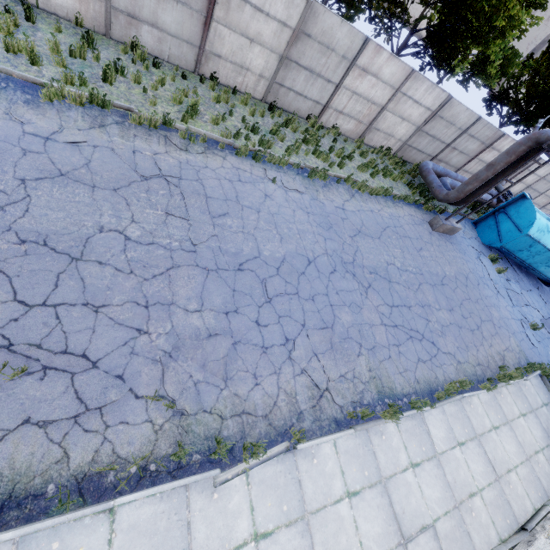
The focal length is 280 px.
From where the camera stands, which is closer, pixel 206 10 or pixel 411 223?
pixel 206 10

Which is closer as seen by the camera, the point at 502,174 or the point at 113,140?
the point at 113,140

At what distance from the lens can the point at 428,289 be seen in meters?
10.6

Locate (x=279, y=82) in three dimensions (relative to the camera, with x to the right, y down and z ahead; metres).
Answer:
(0.20, -8.04, 11.52)

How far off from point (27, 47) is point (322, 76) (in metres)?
9.90

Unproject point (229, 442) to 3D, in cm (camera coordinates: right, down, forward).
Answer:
(-80, 296, 487)

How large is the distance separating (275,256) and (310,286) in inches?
51.3

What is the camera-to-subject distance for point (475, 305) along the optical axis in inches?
463

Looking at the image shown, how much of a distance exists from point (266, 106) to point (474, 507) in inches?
587

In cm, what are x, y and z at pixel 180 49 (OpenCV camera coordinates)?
(-337, -809, 986)

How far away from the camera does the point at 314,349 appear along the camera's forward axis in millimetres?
6723

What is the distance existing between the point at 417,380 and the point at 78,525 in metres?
7.86

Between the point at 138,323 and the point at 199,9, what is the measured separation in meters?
10.4

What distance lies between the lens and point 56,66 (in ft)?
24.5

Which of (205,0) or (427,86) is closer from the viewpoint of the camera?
(205,0)

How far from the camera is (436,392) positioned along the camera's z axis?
7902 millimetres

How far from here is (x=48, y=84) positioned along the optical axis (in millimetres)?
6574

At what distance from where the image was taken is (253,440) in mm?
5062

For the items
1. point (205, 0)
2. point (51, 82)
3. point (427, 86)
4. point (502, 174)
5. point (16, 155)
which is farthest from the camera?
point (427, 86)

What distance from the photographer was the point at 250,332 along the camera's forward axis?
6.14 metres

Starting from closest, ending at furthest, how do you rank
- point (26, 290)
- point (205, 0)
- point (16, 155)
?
point (26, 290) → point (16, 155) → point (205, 0)

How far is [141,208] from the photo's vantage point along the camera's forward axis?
6.45 meters

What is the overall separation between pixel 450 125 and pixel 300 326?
15.5m
